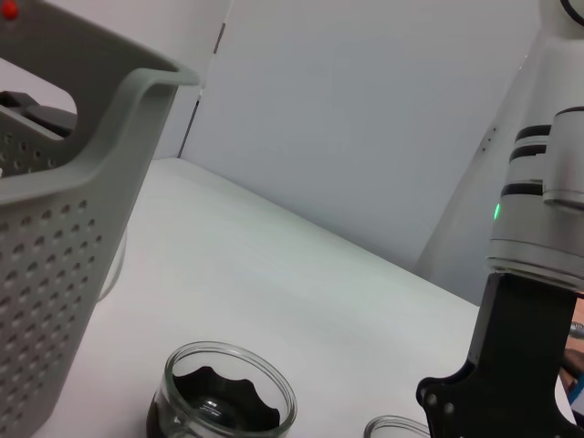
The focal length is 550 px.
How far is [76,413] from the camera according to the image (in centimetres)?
30.0

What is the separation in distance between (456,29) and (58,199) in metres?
0.643

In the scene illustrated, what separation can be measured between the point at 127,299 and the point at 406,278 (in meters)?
0.414

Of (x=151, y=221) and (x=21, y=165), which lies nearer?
(x=21, y=165)

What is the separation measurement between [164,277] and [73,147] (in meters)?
0.204

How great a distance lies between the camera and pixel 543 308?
0.288 m

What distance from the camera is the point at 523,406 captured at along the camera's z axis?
0.285m

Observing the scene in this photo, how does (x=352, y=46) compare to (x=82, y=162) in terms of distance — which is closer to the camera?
(x=82, y=162)

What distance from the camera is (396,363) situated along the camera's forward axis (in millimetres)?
498

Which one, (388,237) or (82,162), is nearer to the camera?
(82,162)

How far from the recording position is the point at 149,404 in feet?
1.075

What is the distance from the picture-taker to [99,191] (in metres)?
0.212

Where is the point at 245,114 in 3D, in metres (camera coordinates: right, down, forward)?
(-0.057, -0.155, 0.795)

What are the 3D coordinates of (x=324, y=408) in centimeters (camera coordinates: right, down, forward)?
(2.7, 13.1, 39.3)

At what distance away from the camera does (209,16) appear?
72.8 centimetres

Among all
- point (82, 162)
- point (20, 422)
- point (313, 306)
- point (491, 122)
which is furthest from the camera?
point (491, 122)

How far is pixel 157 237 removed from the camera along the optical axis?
541mm

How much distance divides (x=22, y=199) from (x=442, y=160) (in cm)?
66.2

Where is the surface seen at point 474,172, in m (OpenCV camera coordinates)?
(0.256, -0.068, 0.758)

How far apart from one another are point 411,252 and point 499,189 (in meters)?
0.145

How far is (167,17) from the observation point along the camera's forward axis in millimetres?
647

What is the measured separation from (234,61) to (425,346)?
0.466m

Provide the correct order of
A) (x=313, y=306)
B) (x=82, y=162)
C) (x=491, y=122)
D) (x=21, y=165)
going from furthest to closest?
(x=491, y=122) → (x=313, y=306) → (x=21, y=165) → (x=82, y=162)
